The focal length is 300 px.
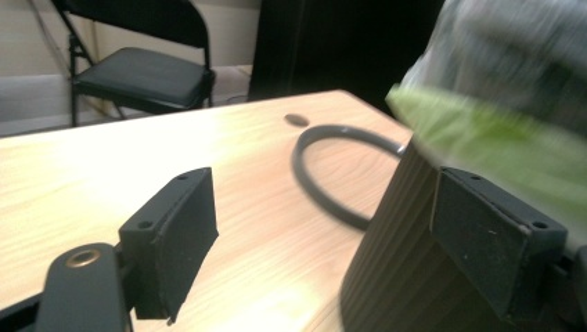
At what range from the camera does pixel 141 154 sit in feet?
1.287

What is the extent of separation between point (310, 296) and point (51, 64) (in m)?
1.459

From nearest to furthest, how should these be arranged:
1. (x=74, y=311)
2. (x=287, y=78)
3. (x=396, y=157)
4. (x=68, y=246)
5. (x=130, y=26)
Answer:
1. (x=74, y=311)
2. (x=68, y=246)
3. (x=396, y=157)
4. (x=130, y=26)
5. (x=287, y=78)

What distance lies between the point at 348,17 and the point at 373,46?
0.658ft

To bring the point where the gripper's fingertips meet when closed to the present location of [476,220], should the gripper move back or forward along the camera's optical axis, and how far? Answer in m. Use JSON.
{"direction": "back", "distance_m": 0.038}

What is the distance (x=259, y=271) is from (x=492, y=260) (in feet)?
0.848

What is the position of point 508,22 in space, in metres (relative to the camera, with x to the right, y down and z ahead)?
(0.084, -0.056, 0.116)

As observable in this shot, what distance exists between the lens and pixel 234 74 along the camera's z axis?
6.368ft

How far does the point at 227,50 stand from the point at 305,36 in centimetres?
44.3

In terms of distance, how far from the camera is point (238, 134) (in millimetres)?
490

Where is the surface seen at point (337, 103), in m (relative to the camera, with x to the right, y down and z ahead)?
(0.101, -0.148, 0.706)

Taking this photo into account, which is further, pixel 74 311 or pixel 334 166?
pixel 334 166

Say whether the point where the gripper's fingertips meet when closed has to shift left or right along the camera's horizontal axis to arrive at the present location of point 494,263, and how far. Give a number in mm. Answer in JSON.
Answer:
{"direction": "right", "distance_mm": 37}

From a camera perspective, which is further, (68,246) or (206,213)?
(68,246)

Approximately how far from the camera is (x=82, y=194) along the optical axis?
317 millimetres

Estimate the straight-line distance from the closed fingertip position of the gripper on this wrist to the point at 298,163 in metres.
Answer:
0.331

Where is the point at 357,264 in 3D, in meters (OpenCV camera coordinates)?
(0.055, 0.086, 0.261)

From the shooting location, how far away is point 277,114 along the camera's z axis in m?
0.585

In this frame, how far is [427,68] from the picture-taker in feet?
0.565

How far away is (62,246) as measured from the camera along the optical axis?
0.877 feet

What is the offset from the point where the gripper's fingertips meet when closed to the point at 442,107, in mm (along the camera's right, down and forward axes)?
(63, -36, 33)

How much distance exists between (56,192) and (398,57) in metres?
1.325

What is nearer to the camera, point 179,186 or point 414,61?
point 179,186

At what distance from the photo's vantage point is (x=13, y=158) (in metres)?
0.332

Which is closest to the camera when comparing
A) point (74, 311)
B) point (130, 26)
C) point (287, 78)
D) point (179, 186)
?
point (74, 311)

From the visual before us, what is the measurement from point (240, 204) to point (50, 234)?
0.604ft

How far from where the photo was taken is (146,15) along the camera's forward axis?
839 mm
